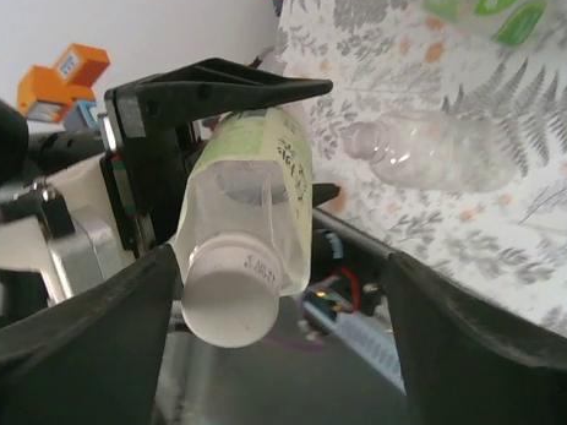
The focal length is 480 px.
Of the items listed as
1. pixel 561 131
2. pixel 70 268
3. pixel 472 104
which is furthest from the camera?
pixel 472 104

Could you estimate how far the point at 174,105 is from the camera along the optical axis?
0.741ft

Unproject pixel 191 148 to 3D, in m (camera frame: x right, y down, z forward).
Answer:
(-0.054, -0.038, 0.284)

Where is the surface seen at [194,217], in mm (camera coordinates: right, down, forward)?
(-33, 2, 179)

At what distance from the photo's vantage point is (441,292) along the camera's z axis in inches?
4.20

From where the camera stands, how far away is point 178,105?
0.227 meters

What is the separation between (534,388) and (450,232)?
425 millimetres

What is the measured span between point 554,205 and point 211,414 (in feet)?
2.376

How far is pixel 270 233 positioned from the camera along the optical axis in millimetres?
169

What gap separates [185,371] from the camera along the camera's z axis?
100.3 centimetres

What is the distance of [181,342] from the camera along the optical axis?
3.356ft

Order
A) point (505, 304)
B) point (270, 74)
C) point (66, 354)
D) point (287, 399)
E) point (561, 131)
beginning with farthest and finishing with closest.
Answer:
point (287, 399), point (505, 304), point (561, 131), point (270, 74), point (66, 354)

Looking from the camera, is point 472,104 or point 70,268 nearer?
point 70,268

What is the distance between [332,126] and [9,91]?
1.447 ft

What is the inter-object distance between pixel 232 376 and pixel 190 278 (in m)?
0.737

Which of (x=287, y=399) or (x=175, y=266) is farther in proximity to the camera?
(x=287, y=399)

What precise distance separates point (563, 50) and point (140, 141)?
344mm

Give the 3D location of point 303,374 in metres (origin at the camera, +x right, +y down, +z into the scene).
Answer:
(0.027, 0.220, 0.661)

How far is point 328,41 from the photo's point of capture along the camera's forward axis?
641 mm

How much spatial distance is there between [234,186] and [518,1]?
0.985 ft

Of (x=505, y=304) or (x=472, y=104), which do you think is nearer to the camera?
(x=505, y=304)

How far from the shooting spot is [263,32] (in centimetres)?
81.5

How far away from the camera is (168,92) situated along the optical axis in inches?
8.71
